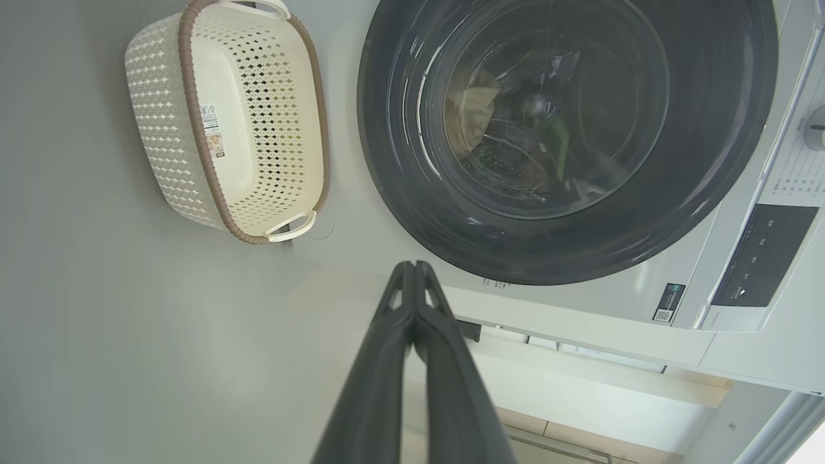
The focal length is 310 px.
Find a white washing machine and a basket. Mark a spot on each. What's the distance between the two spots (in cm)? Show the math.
White washing machine: pixel (559, 162), depth ≈ 43.8 cm
Basket: pixel (222, 62), depth ≈ 43.7 cm
Gap in the image plane ≈ 49.9 cm
Depth gap = 43.8 - 43.7 = 0.1 cm
Straight-line distance = sqrt(gap in the image plane^2 + depth gap^2) = sqrt(49.9^2 + 0.1^2) = 49.9 cm
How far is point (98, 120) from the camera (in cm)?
34.6
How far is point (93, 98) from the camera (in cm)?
34.0
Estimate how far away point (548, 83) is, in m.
0.423
